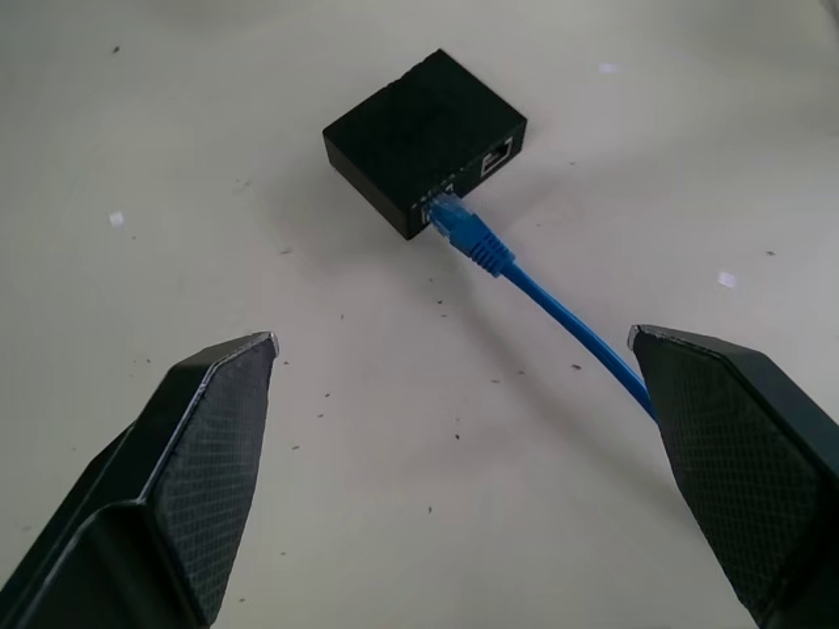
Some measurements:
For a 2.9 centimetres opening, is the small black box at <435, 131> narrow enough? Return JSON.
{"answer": false}
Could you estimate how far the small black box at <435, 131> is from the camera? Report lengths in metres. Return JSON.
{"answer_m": 0.177}
